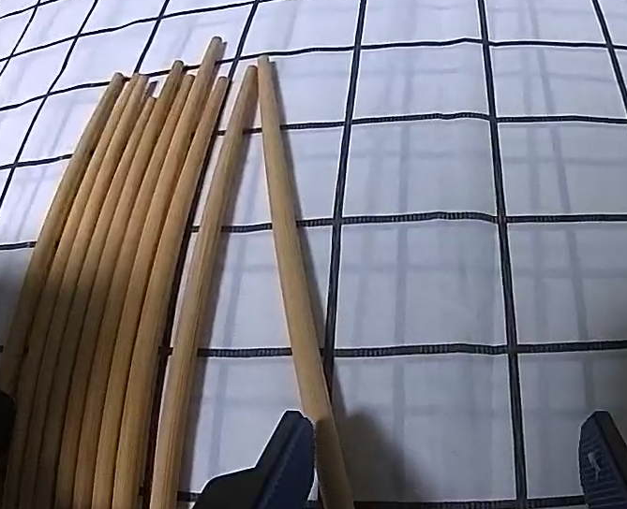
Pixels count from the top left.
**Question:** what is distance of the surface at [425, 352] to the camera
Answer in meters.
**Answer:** 0.142

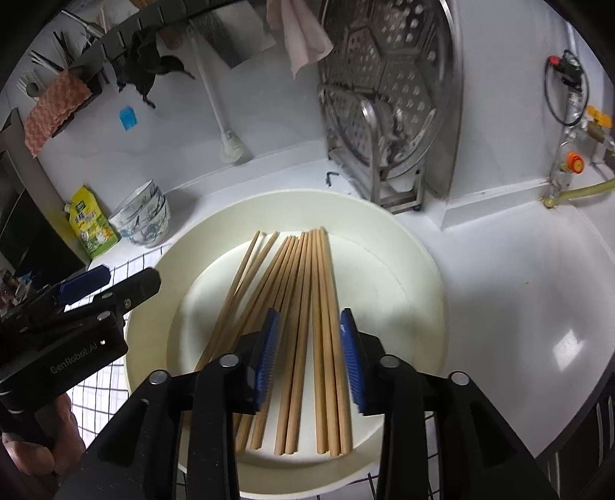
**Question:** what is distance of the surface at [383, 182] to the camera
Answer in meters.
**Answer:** 0.269

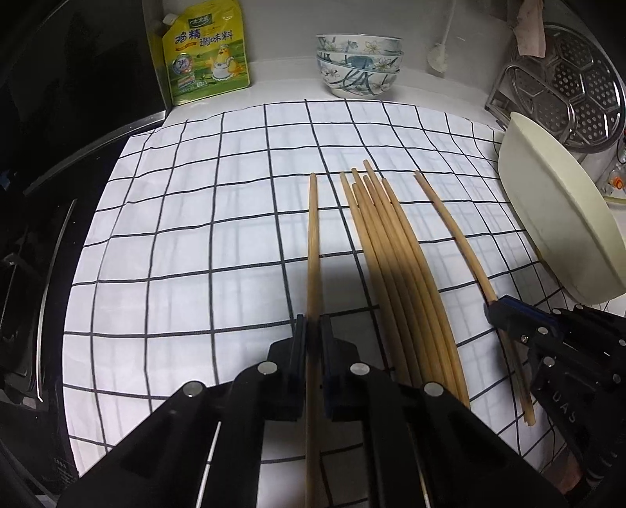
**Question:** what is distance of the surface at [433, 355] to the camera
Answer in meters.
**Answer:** 0.122

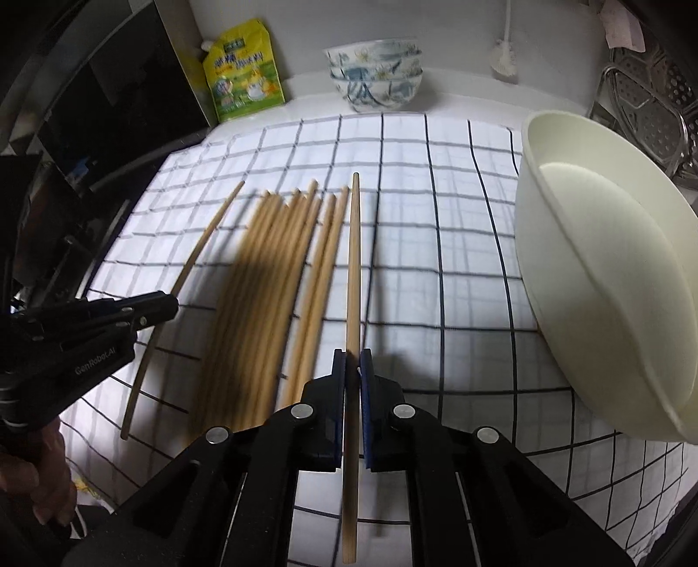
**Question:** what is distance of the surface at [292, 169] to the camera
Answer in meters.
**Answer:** 0.243

